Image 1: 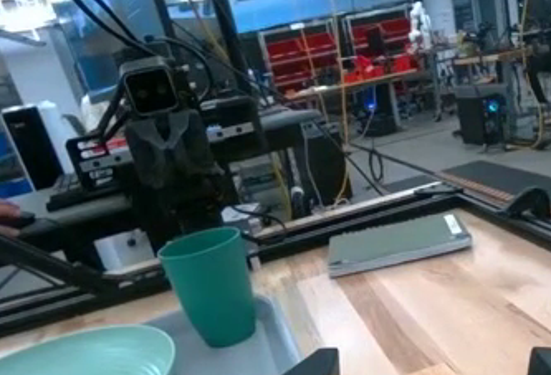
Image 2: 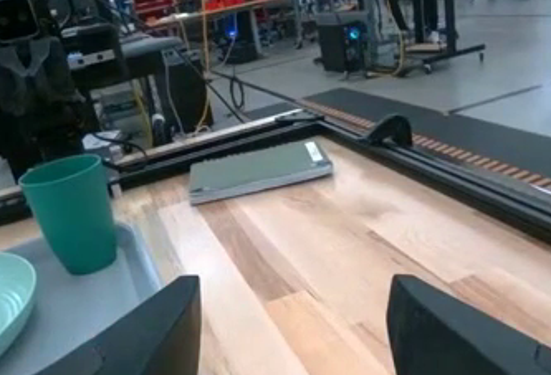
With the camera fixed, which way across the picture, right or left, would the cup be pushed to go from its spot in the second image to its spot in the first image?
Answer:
right
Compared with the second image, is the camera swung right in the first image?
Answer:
no
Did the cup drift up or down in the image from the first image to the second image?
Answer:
up
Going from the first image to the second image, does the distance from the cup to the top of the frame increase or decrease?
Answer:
decrease
